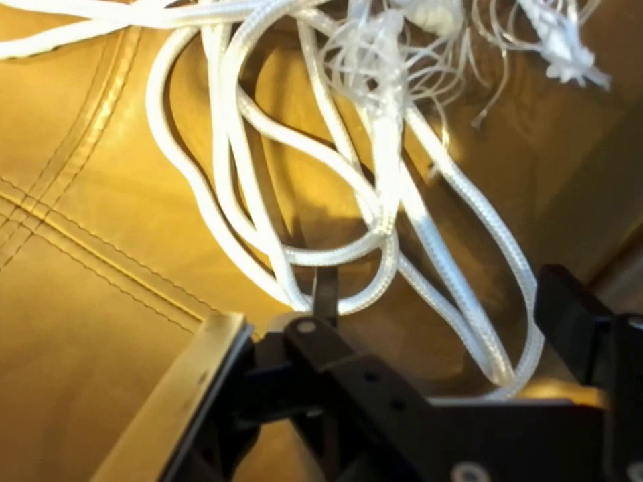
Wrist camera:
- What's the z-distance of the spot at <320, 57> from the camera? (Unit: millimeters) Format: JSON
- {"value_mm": 175}
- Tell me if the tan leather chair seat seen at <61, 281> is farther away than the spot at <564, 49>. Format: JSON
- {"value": true}
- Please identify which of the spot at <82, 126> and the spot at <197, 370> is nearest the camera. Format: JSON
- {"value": "spot at <197, 370>"}
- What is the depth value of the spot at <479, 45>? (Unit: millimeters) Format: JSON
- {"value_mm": 164}
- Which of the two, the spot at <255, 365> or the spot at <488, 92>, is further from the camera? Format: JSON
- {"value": "spot at <488, 92>"}
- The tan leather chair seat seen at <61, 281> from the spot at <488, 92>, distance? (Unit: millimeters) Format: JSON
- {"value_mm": 181}
